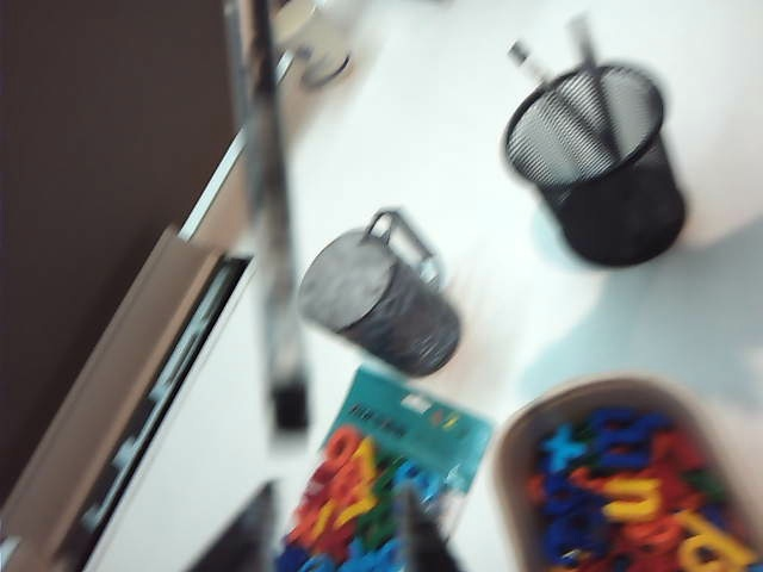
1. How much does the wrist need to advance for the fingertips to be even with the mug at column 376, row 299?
22.1 centimeters
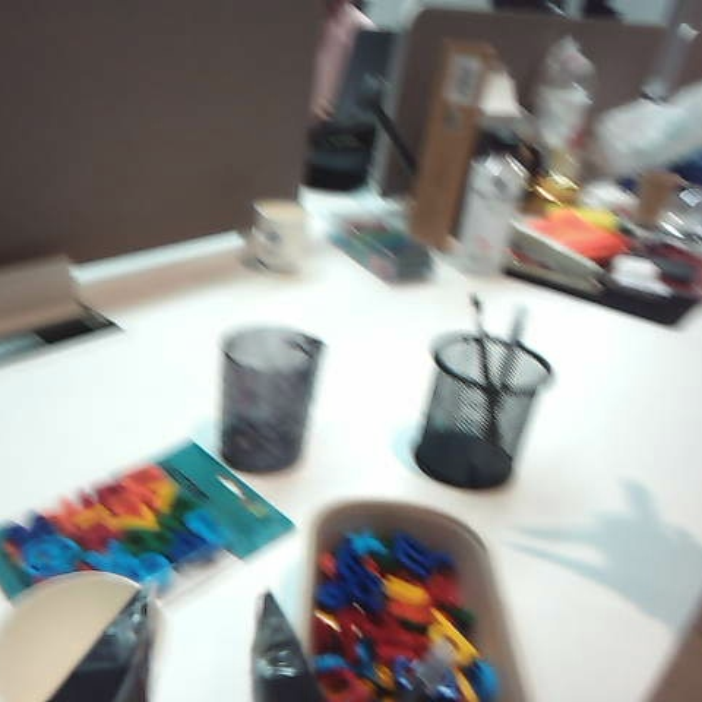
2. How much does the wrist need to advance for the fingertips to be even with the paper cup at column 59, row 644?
14.2 centimeters
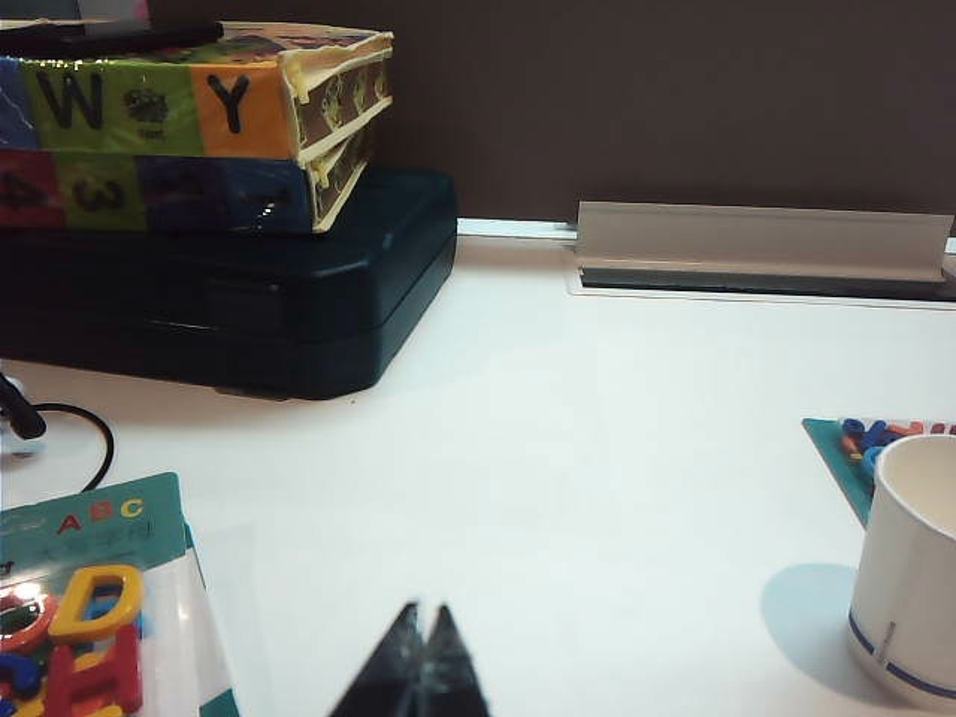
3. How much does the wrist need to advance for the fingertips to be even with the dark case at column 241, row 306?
30.9 centimeters
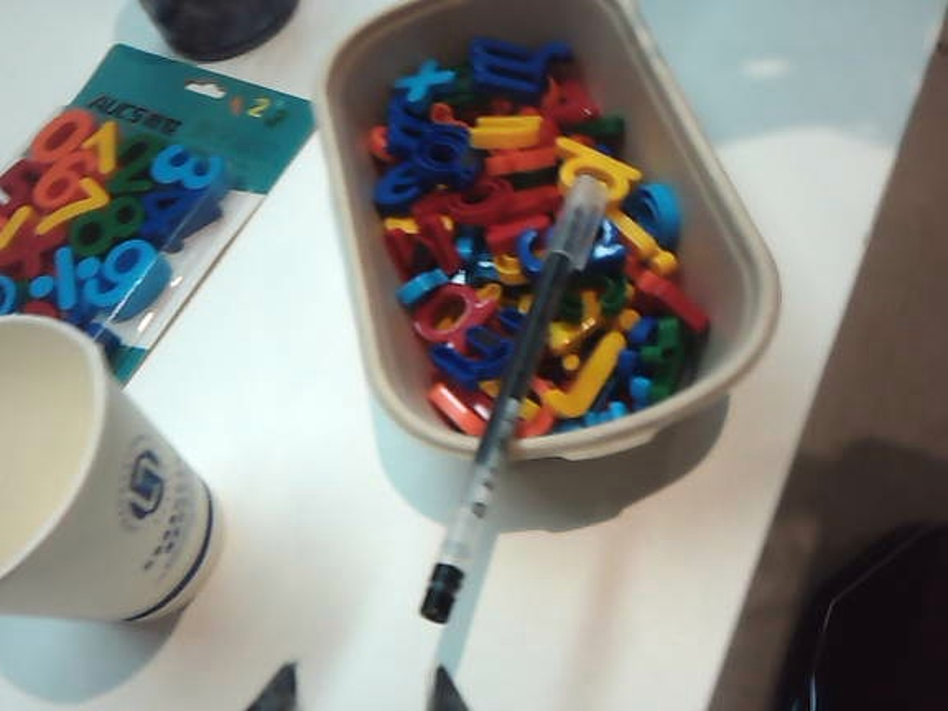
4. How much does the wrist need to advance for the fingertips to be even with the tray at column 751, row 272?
13.0 centimeters
